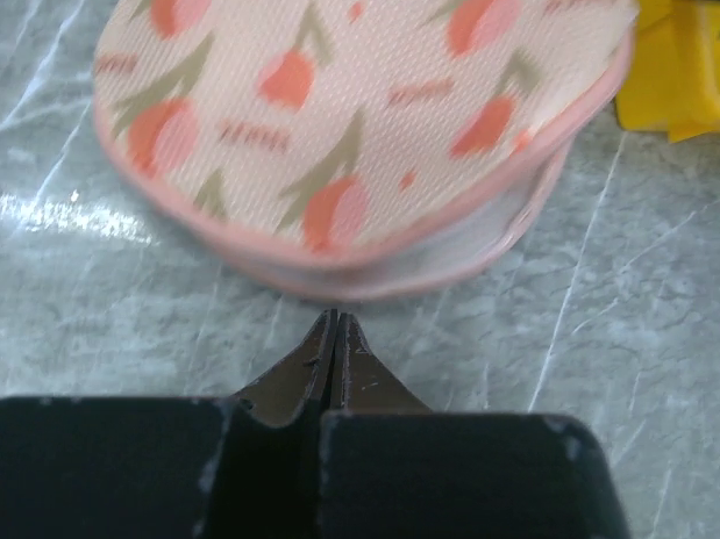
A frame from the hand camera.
Guess how far the point at (84, 230) is from the lens. Looks like 17.7 cm.
Depth check: is the point at (701, 272) in front of the point at (355, 203) from the camera's point of view? no
How much depth separates the point at (151, 38) from the point at (631, 195)? Around 14.6 cm deeper.
What's the distance from my viewpoint to the point at (365, 378)? Around 9.1 cm.
What's the depth to the point at (51, 274)? Depth: 17.2 cm.
